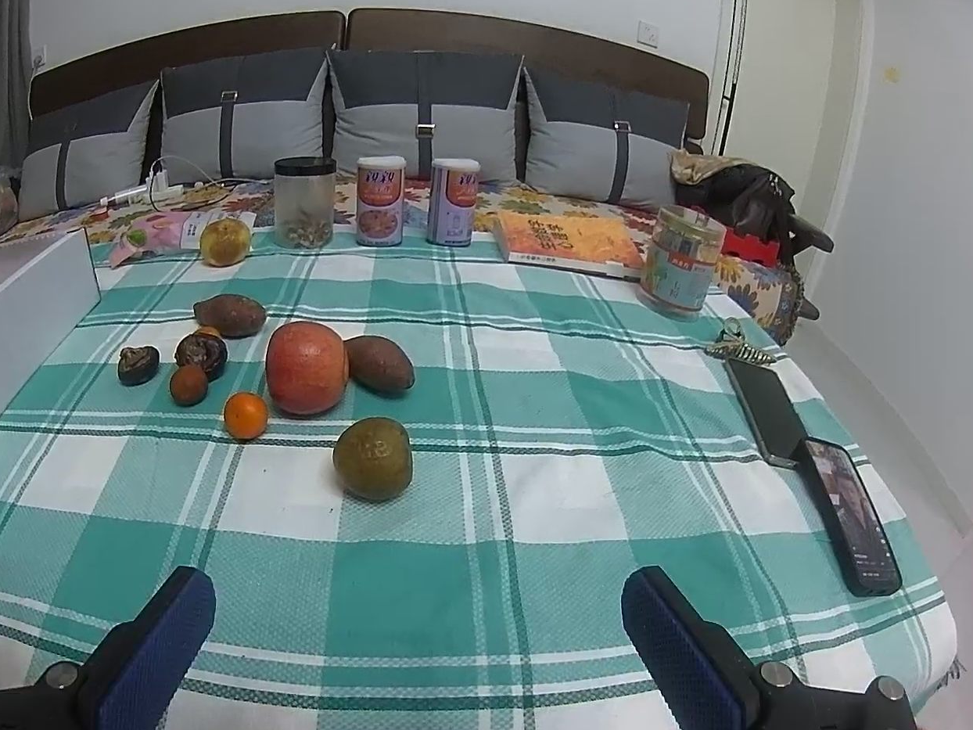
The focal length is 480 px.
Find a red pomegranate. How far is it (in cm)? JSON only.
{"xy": [306, 361], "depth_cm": 31.4}
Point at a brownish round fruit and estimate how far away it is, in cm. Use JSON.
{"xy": [188, 385], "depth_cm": 34.0}
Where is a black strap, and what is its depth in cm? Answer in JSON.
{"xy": [423, 56], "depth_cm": 110.4}
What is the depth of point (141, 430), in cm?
32.5
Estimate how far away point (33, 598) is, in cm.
21.0
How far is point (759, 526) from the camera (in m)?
0.283
